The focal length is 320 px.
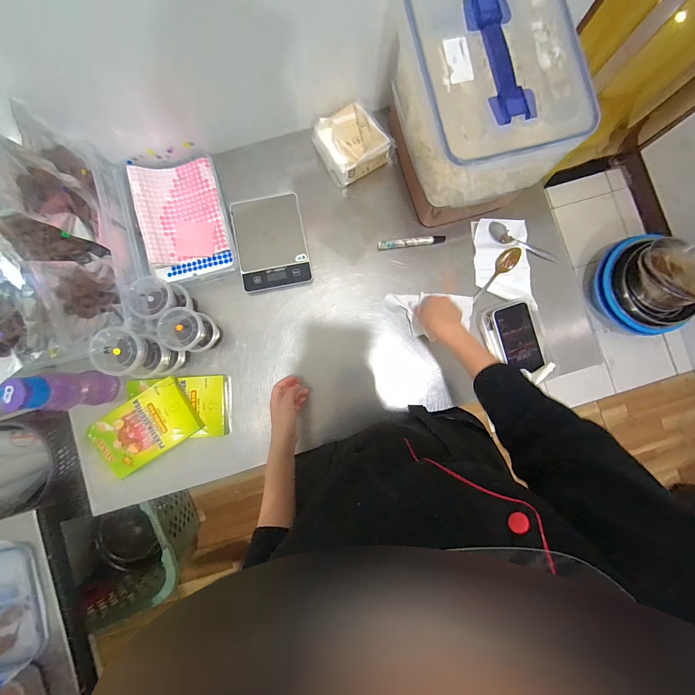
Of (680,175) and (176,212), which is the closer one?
(176,212)

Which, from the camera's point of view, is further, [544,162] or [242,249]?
[242,249]

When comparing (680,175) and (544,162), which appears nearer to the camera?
(544,162)

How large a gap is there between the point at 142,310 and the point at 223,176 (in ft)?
1.071

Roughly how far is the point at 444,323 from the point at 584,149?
1370mm

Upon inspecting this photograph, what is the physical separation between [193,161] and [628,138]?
1.775m

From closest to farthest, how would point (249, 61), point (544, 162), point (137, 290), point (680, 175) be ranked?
1. point (544, 162)
2. point (137, 290)
3. point (249, 61)
4. point (680, 175)

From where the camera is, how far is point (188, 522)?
1.263 meters

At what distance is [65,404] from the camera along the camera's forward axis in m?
0.547

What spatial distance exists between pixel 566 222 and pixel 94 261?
1.834 m

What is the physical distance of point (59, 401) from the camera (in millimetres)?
538

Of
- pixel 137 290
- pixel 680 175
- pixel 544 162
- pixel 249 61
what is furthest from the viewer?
pixel 680 175

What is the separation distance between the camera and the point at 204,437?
64.1cm

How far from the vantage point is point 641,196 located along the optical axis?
1.390 meters

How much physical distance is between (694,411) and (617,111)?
1.367 m

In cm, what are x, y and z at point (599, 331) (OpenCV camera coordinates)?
(120.0, -7.5, 150.2)

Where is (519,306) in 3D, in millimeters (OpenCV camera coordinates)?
(351, -84, 645)

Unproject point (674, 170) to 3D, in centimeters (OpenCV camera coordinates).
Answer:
(129.6, -70.1, 125.0)

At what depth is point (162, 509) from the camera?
3.760ft

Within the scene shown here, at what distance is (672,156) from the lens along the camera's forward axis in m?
1.245

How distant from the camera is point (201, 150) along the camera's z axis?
2.169 ft

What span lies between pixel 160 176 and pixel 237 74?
0.262m

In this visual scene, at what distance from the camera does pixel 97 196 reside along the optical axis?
1.846 ft
